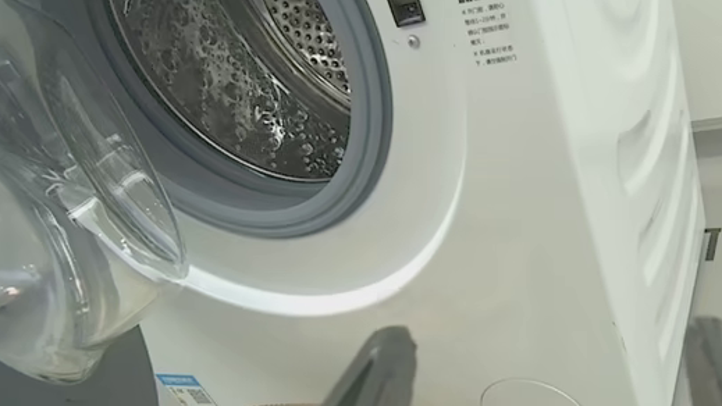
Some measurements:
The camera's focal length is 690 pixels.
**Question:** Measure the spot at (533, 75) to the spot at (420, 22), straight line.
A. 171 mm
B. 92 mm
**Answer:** B. 92 mm

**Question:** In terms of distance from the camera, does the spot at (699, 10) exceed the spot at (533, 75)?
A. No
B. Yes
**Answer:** B. Yes

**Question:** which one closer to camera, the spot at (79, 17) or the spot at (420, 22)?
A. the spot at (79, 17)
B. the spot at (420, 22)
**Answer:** B. the spot at (420, 22)

